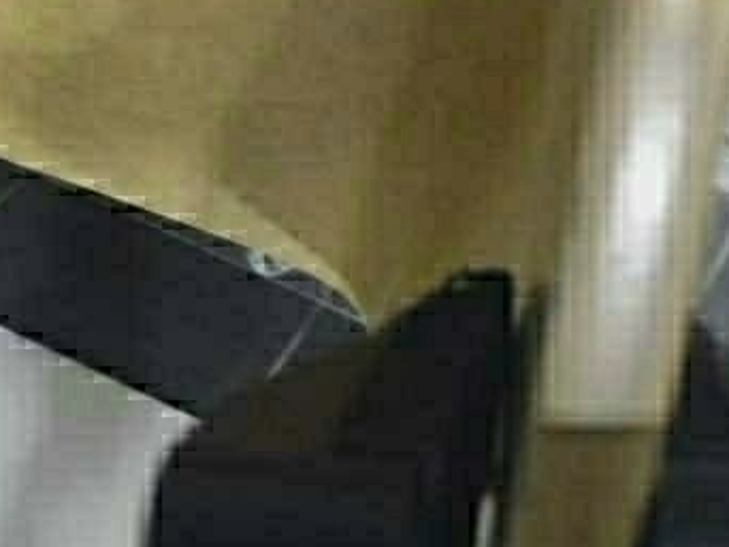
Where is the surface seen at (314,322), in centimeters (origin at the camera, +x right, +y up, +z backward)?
(-4.0, -4.0, -115.4)

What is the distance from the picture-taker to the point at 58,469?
3.304 feet

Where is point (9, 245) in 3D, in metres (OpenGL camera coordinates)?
(-0.282, 0.023, -1.151)

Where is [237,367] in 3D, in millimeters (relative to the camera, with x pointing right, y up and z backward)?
(-100, -74, -1126)

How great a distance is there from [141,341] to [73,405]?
87 millimetres

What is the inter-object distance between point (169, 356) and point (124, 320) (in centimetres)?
4.9

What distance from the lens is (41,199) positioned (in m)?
1.19

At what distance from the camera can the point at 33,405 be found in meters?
1.04

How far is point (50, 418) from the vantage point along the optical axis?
1037 millimetres

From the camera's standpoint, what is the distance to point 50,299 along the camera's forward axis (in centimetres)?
112.4

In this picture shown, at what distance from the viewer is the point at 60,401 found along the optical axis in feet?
3.44

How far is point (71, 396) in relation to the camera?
1.06 m

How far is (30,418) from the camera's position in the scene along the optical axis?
1032 millimetres

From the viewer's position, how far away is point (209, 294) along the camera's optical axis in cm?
117.2
